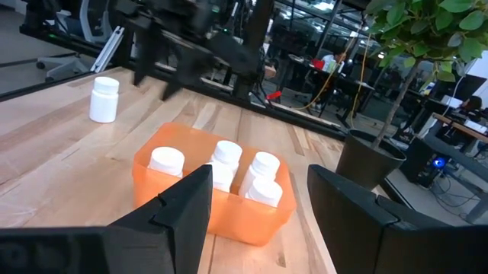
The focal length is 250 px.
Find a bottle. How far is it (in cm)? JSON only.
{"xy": [104, 101], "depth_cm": 40.2}
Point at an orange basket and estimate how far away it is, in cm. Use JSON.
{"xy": [246, 221], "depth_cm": 27.7}
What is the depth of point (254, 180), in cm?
29.2
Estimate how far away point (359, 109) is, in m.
4.43
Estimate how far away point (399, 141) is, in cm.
411.9
